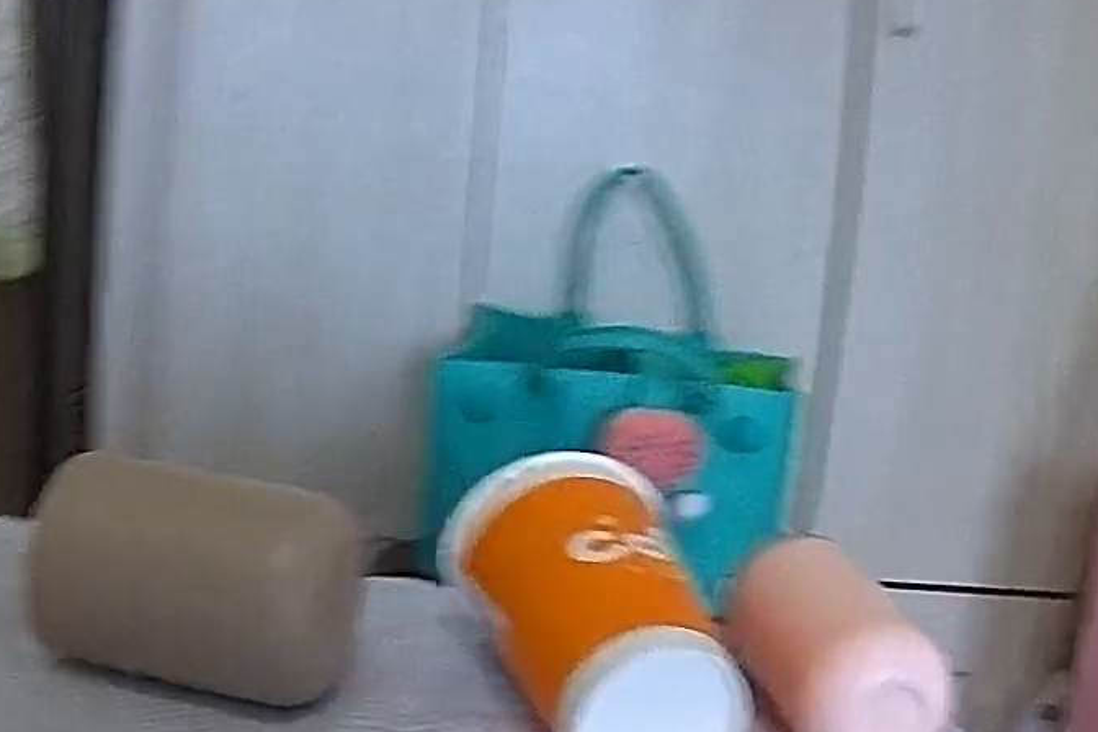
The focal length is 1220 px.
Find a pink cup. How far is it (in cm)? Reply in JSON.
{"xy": [847, 652], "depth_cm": 38.8}
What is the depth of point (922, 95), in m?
1.044
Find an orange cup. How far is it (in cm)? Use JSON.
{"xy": [602, 620], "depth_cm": 38.0}
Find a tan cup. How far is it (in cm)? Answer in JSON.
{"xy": [193, 603], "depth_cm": 39.6}
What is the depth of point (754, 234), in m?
1.085
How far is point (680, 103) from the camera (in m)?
1.059
